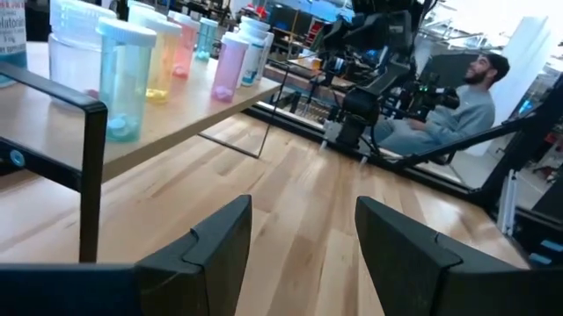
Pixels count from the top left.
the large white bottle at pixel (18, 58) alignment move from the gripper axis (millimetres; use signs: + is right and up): (-178, 55)
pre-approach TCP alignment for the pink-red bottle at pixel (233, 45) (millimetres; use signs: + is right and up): (-58, 66)
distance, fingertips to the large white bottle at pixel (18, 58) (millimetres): 209
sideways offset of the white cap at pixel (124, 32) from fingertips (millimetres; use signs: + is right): -85
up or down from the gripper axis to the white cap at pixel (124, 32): up
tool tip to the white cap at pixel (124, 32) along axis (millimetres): 48
